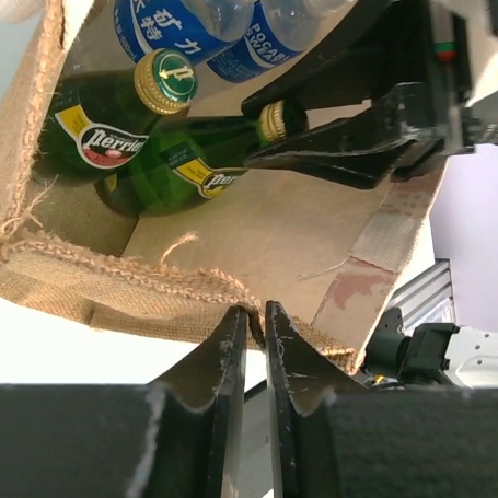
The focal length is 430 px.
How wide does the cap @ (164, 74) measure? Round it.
3 centimetres.
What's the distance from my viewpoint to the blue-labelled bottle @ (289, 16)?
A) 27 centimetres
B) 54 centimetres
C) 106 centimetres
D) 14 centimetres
A
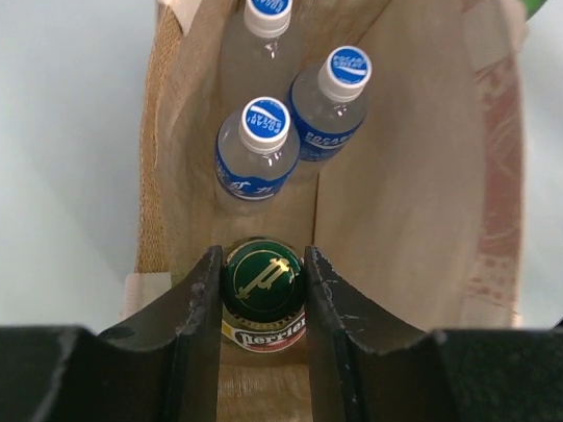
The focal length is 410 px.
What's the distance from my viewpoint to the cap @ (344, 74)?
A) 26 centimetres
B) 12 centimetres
A
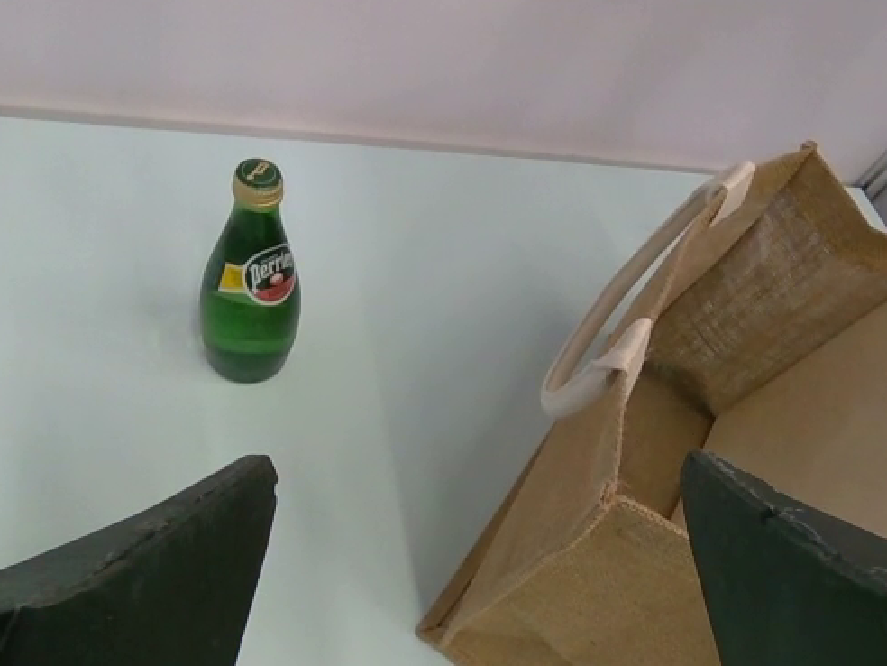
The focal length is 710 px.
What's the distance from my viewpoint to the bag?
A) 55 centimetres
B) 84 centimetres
A
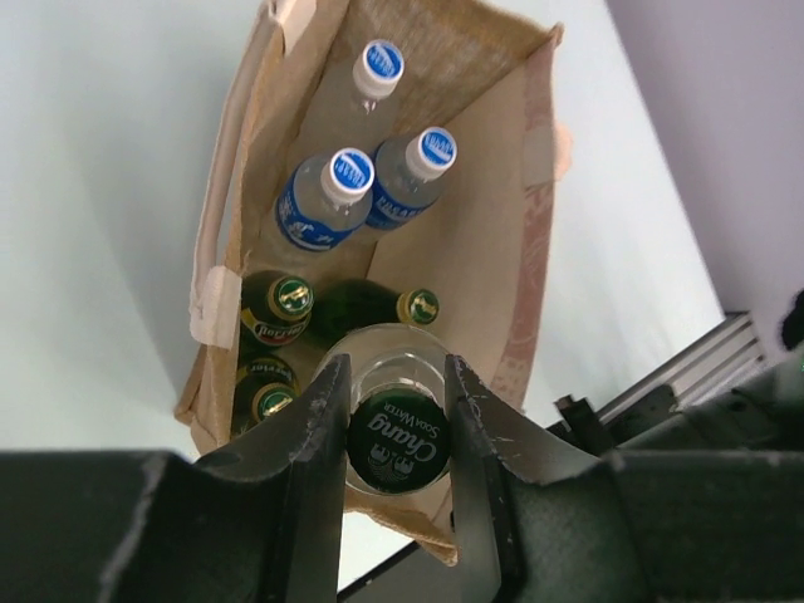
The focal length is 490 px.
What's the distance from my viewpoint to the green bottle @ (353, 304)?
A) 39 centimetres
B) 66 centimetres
A
